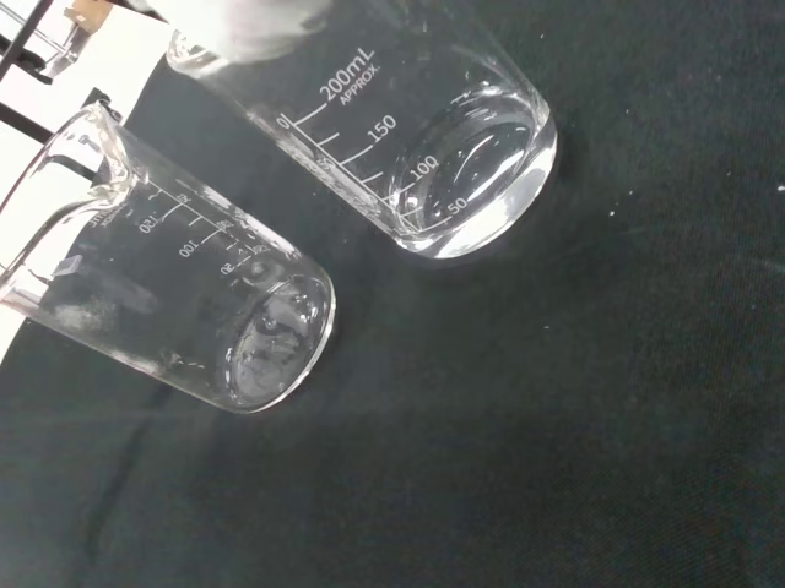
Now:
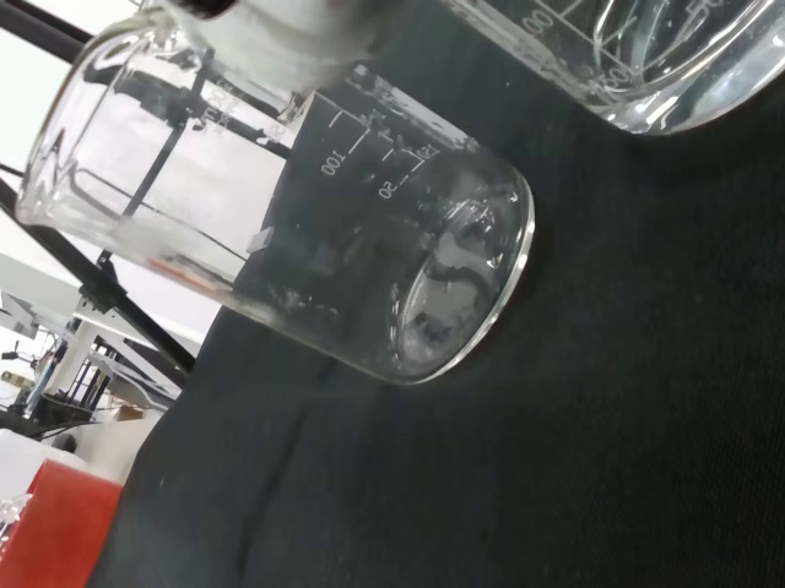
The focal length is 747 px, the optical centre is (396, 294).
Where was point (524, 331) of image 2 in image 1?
[329, 380]
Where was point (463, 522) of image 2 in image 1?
[289, 504]
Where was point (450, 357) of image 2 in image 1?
[277, 394]
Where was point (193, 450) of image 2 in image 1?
[9, 459]
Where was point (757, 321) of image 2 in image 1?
[458, 388]
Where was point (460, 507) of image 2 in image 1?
[287, 495]
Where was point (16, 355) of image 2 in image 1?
out of view
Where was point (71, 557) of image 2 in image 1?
out of view
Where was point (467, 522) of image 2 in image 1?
[293, 504]
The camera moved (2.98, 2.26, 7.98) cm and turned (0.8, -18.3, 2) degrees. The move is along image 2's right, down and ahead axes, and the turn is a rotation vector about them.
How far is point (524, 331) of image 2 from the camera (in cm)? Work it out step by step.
Same point in image 1: (329, 380)
Lens distortion: small
Corrected for the turn = (329, 380) rotated by (-0.8, 18.3, -2) degrees = (574, 391)
Parallax in y = 391 - 331 = 60 px
Pixels from centre = 391 - 294 = 97 px
Depth = (focal length * move down - pixels from centre * move ahead) / parallax = (747 * 2.26 - 97 * 7.98) / 60 = (1688.22 - 774.06) / 60 = 914.16 / 60 = 15.2 cm
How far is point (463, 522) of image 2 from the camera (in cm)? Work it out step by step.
Same point in image 1: (289, 504)
Lens distortion: small
Corrected for the turn = (289, 504) rotated by (-0.8, 18.3, -2) degrees = (537, 516)
Parallax in x = 537 - 463 = 74 px
Pixels from centre = 537 - 396 = 141 px
Depth = (focal length * move right - pixels from centre * move ahead) / parallax = (747 * 2.98 - 141 * 7.98) / 74 = (2226.06 - 1125.18) / 74 = 1100.88 / 74 = 14.9 cm
